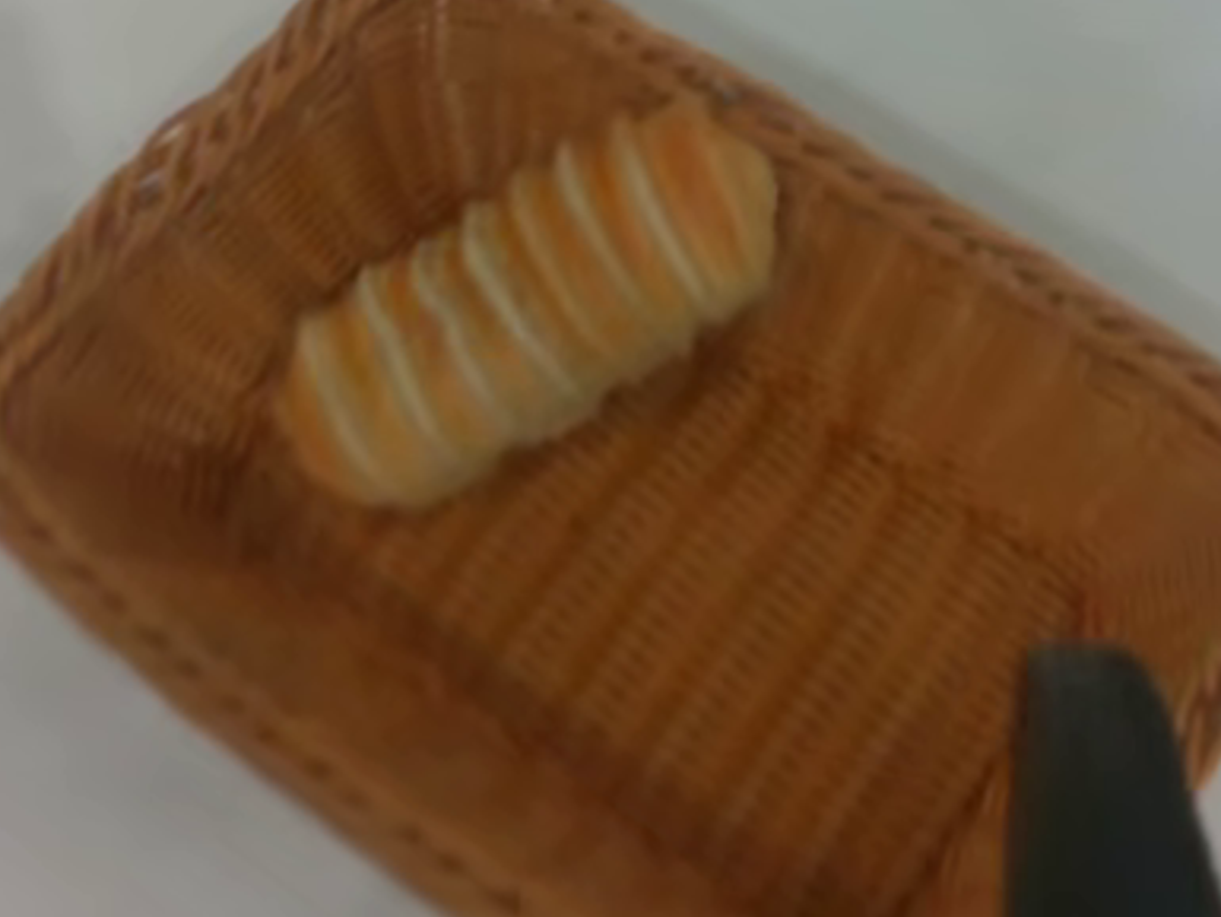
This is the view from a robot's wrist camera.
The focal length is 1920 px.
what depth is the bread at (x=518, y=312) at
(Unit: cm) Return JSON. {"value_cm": 48.4}
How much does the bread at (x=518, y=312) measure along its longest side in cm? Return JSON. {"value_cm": 14.5}
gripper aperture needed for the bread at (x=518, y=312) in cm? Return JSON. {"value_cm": 6.3}
